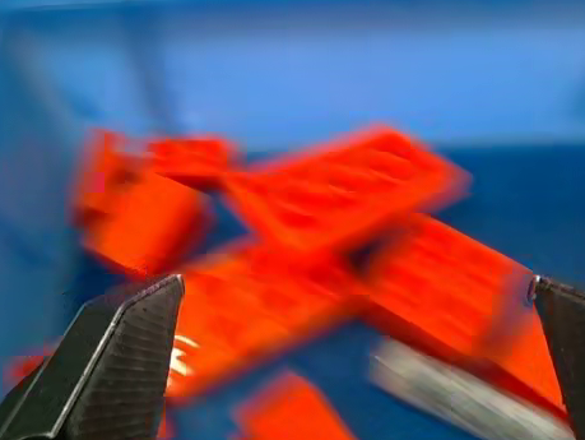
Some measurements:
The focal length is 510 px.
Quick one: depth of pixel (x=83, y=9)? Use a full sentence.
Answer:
The camera sees pixel (x=83, y=9) at a depth of 15.8 cm.
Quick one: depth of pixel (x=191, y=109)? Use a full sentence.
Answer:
In camera coordinates, pixel (x=191, y=109) has a depth of 18.6 cm.
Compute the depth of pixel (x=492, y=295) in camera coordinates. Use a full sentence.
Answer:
Seen from the camera, pixel (x=492, y=295) lies at a depth of 14.6 cm.
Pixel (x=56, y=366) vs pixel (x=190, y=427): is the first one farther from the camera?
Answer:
No.
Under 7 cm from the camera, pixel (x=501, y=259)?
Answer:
No.
